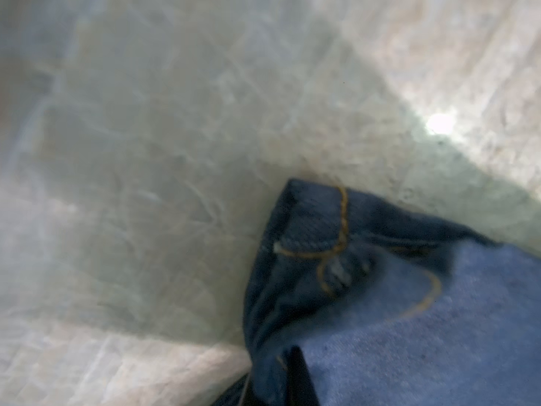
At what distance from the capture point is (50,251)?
5.7 centimetres

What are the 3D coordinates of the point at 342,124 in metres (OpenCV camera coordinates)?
(0.017, -0.017, 0.060)

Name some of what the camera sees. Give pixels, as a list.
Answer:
- leg hem (313,232)

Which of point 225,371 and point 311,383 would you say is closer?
point 311,383

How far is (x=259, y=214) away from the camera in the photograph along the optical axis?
0.07 m

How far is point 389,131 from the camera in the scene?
0.210 feet

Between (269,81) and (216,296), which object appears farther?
(216,296)

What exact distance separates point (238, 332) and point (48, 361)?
0.177 feet

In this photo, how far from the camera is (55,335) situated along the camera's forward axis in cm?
6.7

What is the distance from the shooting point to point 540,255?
0.358ft

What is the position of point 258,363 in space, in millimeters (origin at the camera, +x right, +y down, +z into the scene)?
(-4, 47, 75)

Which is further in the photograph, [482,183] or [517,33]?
[482,183]

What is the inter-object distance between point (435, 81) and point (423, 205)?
0.04 metres

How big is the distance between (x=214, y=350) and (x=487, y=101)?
10.9 centimetres

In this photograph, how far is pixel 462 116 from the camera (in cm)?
6.7

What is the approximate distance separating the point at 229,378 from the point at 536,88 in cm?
13.3

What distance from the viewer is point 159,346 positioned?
0.08 m

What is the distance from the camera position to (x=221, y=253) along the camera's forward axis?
0.224ft
